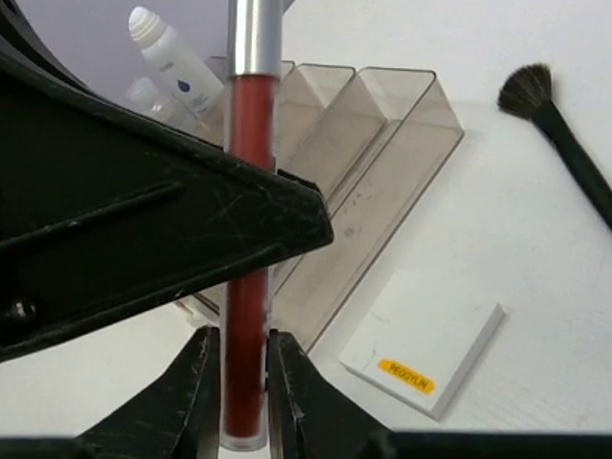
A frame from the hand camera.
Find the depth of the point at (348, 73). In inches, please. It's 19.3 inches away.
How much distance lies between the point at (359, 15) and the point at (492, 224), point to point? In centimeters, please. Looks like 34.6 centimeters.
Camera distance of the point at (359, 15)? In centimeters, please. I'd estimate 64.9 centimeters.
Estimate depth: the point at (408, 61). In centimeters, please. Somewhere near 55.4 centimeters.
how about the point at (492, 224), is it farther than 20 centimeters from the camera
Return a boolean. True
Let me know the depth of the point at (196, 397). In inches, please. Depth: 3.7 inches.
